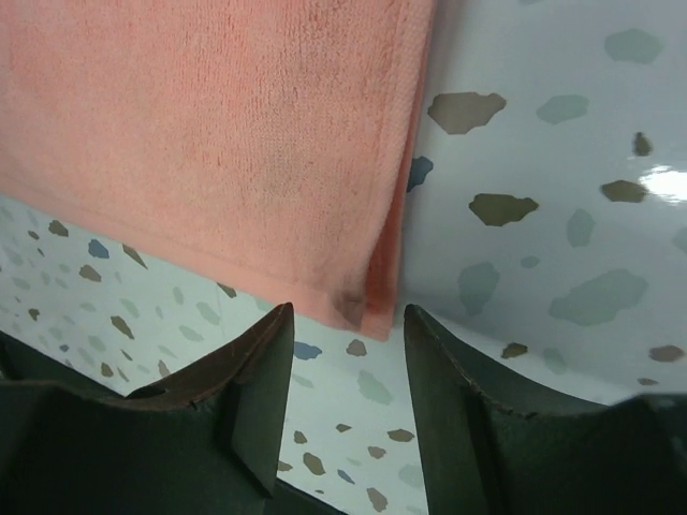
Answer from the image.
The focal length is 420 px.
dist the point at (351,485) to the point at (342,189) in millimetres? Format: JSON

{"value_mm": 178}

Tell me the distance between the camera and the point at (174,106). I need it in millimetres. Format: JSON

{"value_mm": 156}

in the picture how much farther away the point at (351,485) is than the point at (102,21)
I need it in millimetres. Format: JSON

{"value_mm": 86}

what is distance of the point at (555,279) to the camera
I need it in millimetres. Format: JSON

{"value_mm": 130}

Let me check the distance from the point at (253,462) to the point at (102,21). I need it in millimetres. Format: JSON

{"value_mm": 161}

